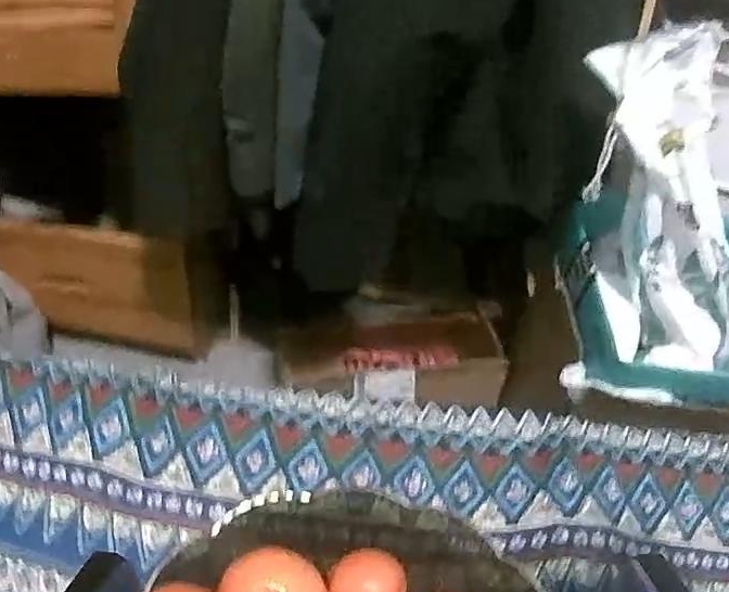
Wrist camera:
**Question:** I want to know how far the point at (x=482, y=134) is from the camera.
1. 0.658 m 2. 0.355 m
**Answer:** 1

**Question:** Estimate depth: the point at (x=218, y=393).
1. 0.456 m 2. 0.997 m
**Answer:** 1

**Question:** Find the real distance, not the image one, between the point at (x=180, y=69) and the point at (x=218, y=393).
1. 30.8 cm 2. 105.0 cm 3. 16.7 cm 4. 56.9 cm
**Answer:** 1

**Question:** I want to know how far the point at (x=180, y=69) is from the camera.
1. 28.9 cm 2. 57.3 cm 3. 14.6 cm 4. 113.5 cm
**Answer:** 2

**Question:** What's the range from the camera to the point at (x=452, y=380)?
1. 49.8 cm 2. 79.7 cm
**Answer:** 2

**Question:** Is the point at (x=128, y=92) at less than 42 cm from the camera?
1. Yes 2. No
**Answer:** 2

